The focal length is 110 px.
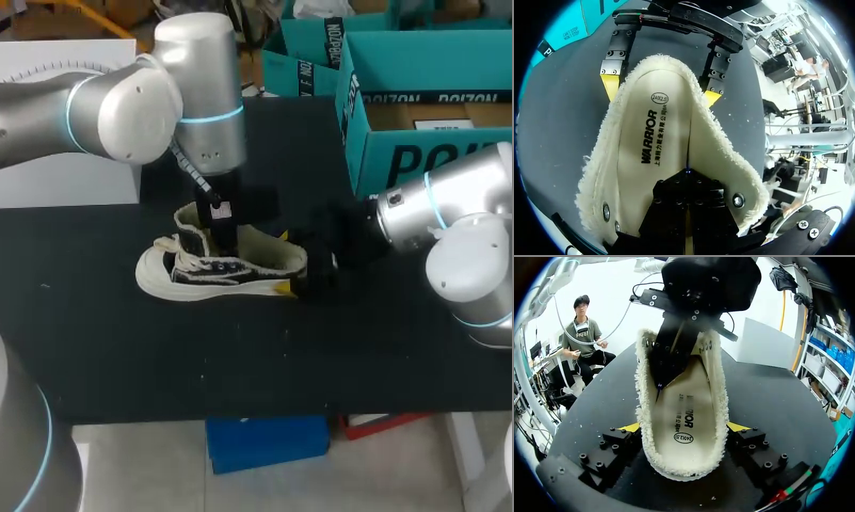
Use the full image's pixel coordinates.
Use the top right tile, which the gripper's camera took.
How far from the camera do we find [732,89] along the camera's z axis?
0.178m

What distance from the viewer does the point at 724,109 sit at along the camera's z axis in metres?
0.165

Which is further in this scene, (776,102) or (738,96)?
(776,102)

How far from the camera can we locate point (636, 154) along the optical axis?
0.094 meters

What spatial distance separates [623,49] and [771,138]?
101.9 cm

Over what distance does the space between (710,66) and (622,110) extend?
8.9 cm

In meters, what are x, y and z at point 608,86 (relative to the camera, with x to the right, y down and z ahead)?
(-0.066, -0.037, 0.071)

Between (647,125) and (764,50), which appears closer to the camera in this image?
(647,125)

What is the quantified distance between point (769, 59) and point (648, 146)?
221.1 centimetres

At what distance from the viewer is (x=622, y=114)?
0.266ft

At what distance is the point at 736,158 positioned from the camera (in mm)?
65

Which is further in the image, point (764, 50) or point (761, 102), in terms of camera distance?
point (764, 50)

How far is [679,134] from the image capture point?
0.359 feet

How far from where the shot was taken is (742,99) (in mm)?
185

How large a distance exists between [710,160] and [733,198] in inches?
1.38

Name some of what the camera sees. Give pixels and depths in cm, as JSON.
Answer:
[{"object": "white insole", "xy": [647, 154], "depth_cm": 9.8}]

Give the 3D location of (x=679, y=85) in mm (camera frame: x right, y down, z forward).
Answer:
(-8, -44, 103)

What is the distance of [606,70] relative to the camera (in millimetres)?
64
